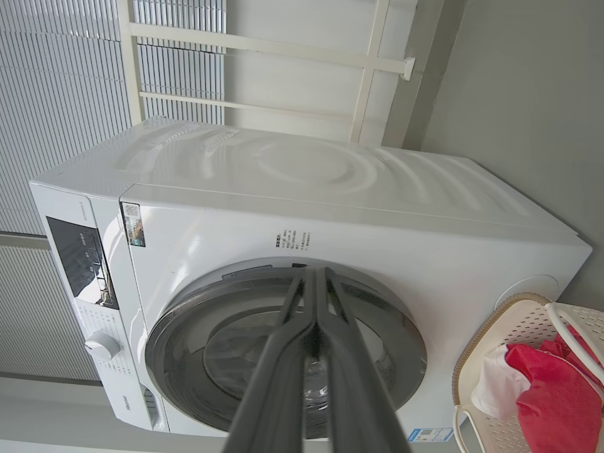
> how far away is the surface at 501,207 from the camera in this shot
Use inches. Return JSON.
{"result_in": 19.8}
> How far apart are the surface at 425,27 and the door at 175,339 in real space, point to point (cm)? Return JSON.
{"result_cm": 112.1}
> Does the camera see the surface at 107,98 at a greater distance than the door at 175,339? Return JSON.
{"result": true}
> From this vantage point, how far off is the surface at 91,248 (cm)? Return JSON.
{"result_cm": 44.5}
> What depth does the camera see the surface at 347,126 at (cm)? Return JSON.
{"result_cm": 120.8}
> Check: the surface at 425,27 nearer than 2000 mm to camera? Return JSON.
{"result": true}
